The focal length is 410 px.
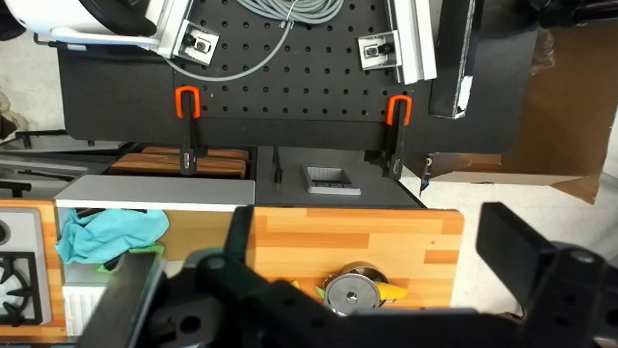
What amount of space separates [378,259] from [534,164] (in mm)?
661

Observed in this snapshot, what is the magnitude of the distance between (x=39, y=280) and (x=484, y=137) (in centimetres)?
82.0

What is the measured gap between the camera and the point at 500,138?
1.884 feet

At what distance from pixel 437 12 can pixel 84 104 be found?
46.6cm

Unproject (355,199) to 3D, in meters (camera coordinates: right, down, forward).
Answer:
(0.090, 0.050, 0.807)

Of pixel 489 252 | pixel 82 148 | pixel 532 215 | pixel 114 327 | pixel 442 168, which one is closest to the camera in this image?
pixel 114 327

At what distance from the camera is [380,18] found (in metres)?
0.515

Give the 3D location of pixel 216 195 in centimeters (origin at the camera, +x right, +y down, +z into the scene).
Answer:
(-17.9, 4.1, 79.2)

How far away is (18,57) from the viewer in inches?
46.00

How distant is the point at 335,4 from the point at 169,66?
219 millimetres

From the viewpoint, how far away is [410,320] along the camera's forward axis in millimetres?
97

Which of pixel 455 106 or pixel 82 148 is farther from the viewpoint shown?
pixel 82 148

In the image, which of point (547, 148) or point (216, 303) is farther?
point (547, 148)

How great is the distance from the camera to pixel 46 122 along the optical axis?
122.3 centimetres

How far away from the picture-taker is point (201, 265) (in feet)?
0.372

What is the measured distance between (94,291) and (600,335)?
0.852 m

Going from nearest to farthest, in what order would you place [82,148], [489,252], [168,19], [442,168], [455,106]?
1. [489,252]
2. [168,19]
3. [455,106]
4. [442,168]
5. [82,148]

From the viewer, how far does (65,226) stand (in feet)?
2.499

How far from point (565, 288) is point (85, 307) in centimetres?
87.7

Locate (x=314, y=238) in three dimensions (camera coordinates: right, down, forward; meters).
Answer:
(0.009, 0.118, 0.754)

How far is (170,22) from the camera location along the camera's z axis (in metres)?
0.477

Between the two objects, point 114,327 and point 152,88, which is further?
point 152,88

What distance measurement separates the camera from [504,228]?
146mm
